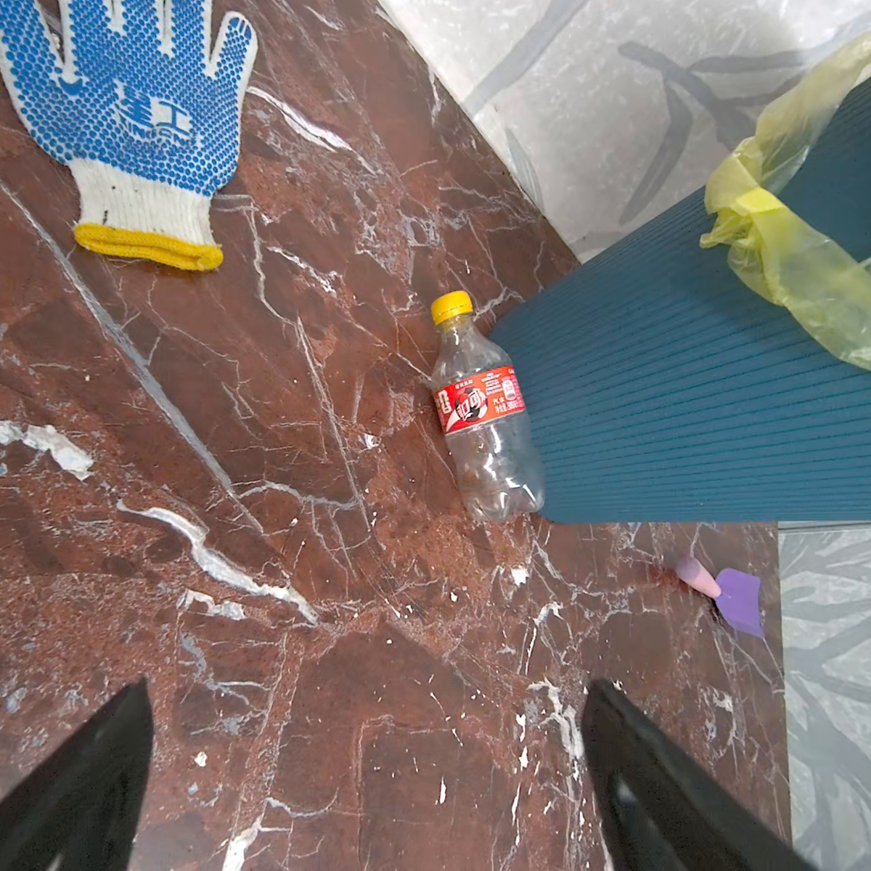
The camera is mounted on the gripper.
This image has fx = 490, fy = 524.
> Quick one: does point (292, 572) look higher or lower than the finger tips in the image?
higher
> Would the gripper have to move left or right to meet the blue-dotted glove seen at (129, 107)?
left
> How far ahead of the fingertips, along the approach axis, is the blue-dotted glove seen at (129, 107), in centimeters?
27.1
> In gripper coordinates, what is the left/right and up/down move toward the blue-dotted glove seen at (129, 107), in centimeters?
13.2 left, 11.9 up
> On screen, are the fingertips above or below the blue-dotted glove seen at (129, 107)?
below
